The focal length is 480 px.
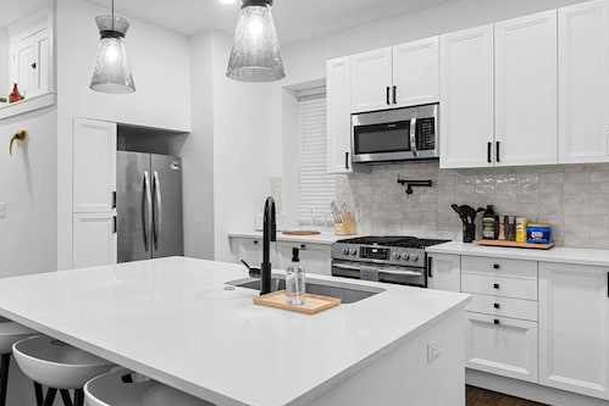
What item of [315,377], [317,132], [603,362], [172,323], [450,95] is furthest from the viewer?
[317,132]

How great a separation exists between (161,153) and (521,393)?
3762 mm

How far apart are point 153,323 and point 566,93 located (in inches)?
111

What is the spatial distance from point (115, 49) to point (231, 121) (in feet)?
7.70

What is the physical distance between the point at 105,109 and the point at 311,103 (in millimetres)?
2051

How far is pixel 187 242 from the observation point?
458 cm

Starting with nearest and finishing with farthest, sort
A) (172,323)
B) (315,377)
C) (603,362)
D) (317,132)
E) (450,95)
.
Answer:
(315,377)
(172,323)
(603,362)
(450,95)
(317,132)

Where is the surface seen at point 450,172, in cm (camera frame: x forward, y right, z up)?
(390, 116, 24)

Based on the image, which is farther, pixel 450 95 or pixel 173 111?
pixel 173 111

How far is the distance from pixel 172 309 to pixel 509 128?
8.49 ft

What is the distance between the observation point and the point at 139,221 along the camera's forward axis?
4161 millimetres

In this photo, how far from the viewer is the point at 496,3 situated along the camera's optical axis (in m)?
3.67

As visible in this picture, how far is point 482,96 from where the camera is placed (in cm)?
337

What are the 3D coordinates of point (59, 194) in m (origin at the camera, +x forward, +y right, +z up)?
(3.56, -1.88, 0.07)

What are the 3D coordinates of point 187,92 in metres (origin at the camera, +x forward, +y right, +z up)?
(4.59, -1.14, 1.08)

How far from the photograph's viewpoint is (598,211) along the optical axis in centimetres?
330

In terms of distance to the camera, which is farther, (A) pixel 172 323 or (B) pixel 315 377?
(A) pixel 172 323

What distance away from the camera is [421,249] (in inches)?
132

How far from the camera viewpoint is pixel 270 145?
5014mm

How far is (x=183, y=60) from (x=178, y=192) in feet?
4.18

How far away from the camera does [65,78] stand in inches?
141

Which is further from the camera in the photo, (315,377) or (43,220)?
(43,220)

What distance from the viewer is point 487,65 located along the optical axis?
335cm
